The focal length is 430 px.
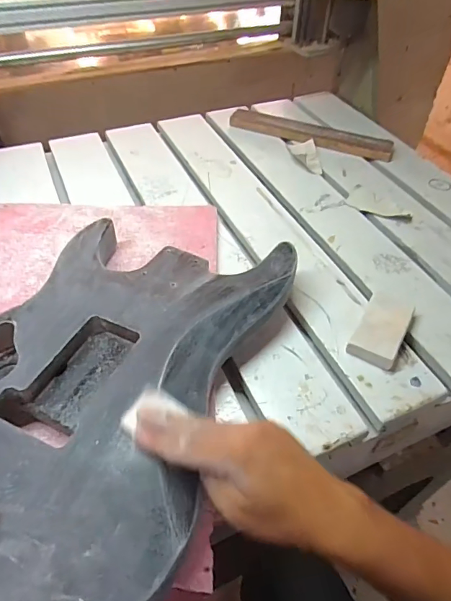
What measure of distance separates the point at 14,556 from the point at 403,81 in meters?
1.466

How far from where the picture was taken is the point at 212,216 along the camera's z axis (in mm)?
624

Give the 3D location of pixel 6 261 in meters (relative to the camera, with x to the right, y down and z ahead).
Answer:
(-0.276, -0.049, 0.547)

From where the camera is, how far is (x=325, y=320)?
0.513m

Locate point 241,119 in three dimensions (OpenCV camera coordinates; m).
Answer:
(0.031, -0.344, 0.825)

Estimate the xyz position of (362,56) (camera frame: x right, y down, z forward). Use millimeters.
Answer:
(264, -469, 832)

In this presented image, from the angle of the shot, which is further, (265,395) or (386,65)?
(386,65)

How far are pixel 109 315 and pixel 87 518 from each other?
0.629 feet

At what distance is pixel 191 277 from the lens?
18.98 inches

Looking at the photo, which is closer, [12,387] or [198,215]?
[12,387]

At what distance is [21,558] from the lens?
29.4 cm

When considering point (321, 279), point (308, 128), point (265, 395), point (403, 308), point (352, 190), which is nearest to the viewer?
point (265, 395)

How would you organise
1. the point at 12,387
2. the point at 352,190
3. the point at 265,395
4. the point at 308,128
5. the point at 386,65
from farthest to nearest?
the point at 386,65 → the point at 308,128 → the point at 352,190 → the point at 265,395 → the point at 12,387

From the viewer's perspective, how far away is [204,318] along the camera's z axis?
0.441 m

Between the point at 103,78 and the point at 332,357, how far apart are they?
2.560 ft

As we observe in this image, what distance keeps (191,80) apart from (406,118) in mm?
757

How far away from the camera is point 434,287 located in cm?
55.3

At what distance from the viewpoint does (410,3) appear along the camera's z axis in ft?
3.795

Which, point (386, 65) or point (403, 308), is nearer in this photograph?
point (403, 308)

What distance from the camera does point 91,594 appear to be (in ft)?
0.926

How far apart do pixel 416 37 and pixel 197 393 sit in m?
1.281

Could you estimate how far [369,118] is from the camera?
34.43 inches

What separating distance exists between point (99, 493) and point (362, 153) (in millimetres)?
680
